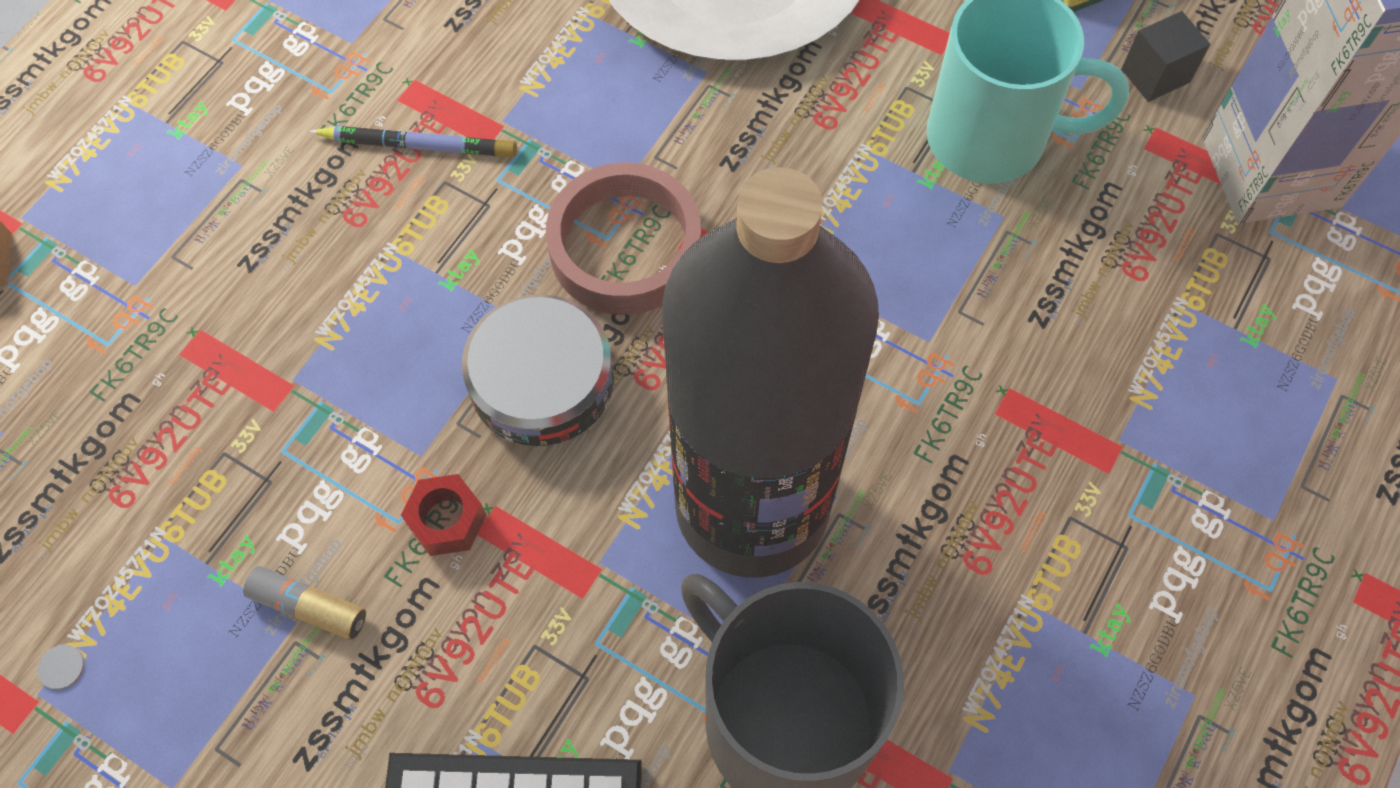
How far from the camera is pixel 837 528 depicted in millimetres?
737

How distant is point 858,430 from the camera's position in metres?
0.762

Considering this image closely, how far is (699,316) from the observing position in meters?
0.506

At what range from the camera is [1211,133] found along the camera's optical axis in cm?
83.1

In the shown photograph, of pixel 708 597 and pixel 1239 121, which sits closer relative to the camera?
pixel 708 597

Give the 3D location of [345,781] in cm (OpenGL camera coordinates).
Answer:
(-18.4, -20.1, -68.2)

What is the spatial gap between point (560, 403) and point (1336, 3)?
459mm

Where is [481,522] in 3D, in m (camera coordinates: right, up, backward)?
(-0.123, -0.072, -0.736)

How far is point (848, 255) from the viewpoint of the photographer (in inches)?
20.38

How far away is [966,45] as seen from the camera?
813 mm

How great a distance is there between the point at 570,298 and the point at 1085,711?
1.237 ft

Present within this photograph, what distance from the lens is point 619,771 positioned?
2.196 feet

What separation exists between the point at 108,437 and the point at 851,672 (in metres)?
0.447

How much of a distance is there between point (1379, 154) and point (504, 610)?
57.0cm

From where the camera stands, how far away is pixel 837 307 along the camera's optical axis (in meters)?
0.499

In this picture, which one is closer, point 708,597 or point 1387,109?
point 708,597
